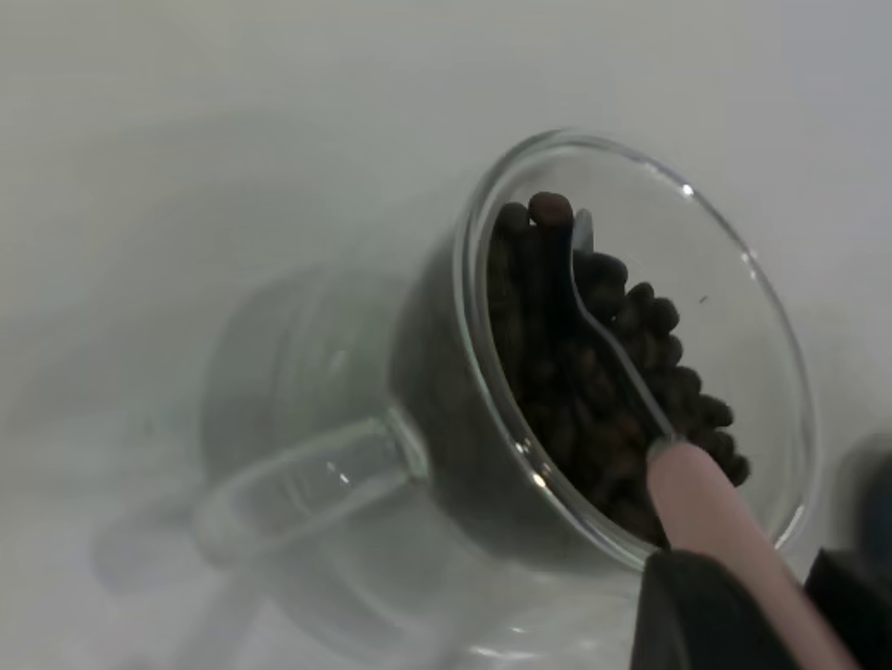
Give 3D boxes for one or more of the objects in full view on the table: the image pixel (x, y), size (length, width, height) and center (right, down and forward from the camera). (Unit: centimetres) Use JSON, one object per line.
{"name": "clear glass mug", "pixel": [406, 455], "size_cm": [11.6, 10.4, 7.8], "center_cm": [0.7, 1.0, 22.2]}

